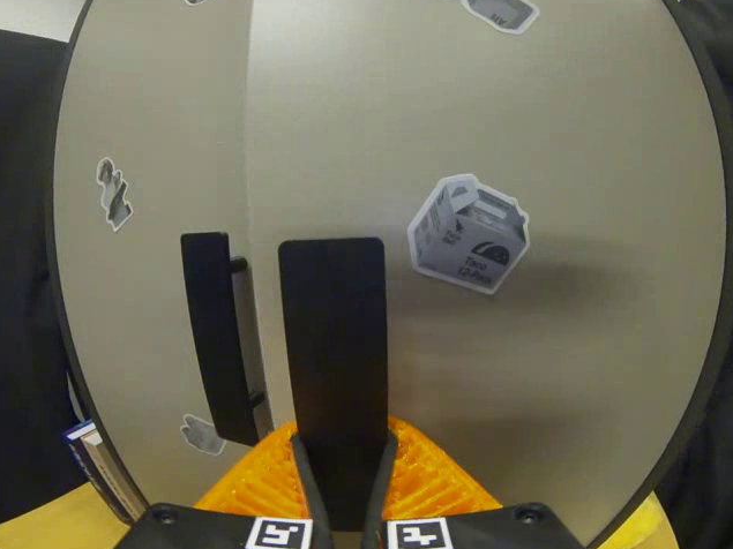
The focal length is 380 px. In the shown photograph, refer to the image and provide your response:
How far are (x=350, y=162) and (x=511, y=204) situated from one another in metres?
0.07

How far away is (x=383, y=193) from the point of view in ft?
0.49

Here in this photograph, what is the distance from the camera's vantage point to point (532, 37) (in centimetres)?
11.7

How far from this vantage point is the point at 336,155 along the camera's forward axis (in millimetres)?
150

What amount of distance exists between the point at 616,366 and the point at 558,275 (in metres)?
0.07

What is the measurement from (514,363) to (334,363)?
3.29 inches

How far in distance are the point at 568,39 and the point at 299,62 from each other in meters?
0.12

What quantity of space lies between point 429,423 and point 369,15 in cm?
22.2

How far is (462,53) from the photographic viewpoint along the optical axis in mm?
127

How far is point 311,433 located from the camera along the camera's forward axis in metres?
0.13

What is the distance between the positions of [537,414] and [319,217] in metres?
0.15

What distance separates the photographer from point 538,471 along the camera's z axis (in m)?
0.16

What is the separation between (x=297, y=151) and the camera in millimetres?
153

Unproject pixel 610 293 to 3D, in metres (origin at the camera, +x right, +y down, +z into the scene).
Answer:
(0.108, 0.011, 0.138)

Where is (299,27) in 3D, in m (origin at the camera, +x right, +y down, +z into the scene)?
(-0.030, -0.134, 0.138)

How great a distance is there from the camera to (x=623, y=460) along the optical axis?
145mm

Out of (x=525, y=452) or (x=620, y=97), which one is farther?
(x=525, y=452)

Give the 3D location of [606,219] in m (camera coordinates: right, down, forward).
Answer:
(0.102, -0.025, 0.131)

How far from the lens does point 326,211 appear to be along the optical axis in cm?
15.6
